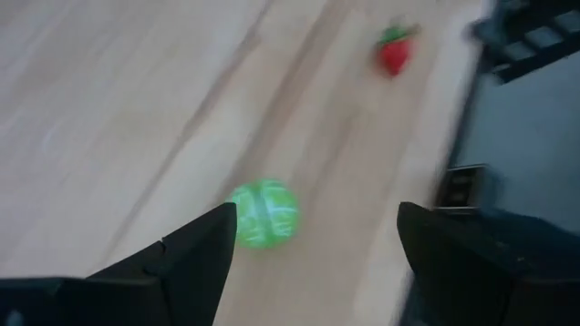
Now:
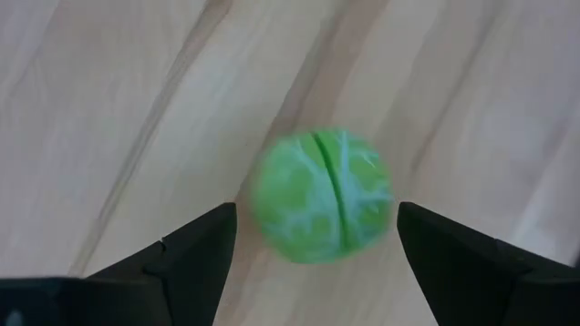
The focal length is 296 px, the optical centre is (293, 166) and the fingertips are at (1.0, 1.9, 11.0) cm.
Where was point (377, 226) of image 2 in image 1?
[285, 223]
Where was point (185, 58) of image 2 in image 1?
[182, 140]
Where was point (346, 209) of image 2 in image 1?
[267, 214]
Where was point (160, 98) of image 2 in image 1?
[165, 163]
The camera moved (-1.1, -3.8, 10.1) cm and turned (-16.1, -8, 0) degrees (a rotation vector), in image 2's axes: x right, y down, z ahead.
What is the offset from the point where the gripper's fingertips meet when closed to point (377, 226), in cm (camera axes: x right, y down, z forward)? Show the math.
Same point in image 1: (285, 223)
Lens distortion: small
Corrected for the turn = (285, 223) rotated by (16.1, 8, 0) degrees = (327, 139)
Parallax in y = 139 - 226 = -87 px
Pixels from centre = 139 - 166 = -27 px
Depth = (focal length · move down - pixels from centre · move ahead) / parallax = (296 · (-3.8) - (-27) · 10.1) / (-87) = (-1124.8 - (-272.7)) / (-87) = -852.1 / (-87) = 9.8 cm
Right of the camera = (x - centre x) · depth / focal length = (377 - 293) · 9.8 / 296 = 2.8 cm
Down from the camera = (y - centre y) · depth / focal length = (226 - 166) · 9.8 / 296 = 2.0 cm
Offset = (right, down, depth) - fingertips = (2.8, 2.0, 9.8) - (1.0, 1.9, 11.0) = (1.8, 0.1, -1.2) cm
Between the fingers? yes
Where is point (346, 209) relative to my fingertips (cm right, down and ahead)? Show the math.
Same point in image 1: (267, 214)
Lens distortion: small
Corrected for the turn = (267, 214) rotated by (16.1, 8, 0) degrees = (309, 130)
Parallax in y = 130 - 209 = -79 px
Pixels from centre = 130 - 166 = -36 px
Depth = (focal length · move down - pixels from centre · move ahead) / parallax = (296 · (-3.8) - (-36) · 10.1) / (-79) = (-1124.8 - (-363.6)) / (-79) = -761.2 / (-79) = 9.6 cm
Right of the camera = (x - centre x) · depth / focal length = (346 - 293) · 9.6 / 296 = 1.7 cm
Down from the camera = (y - centre y) · depth / focal length = (209 - 166) · 9.6 / 296 = 1.4 cm
Offset = (right, down, depth) - fingertips = (1.7, 1.4, 9.6) - (1.0, 1.9, 11.0) = (0.7, -0.5, -1.4) cm
Between the fingers? yes
